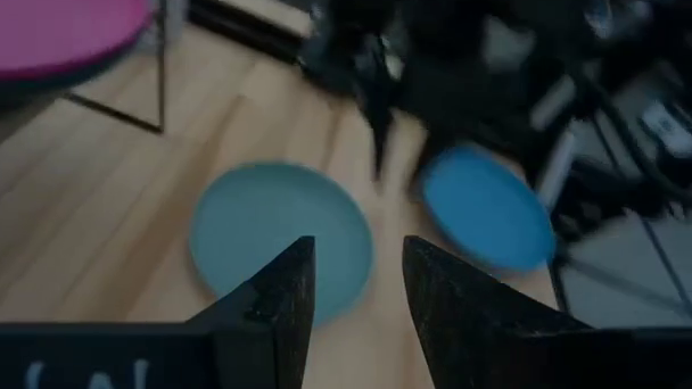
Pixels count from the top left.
the teal plate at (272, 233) separation from fingertips: 282 mm
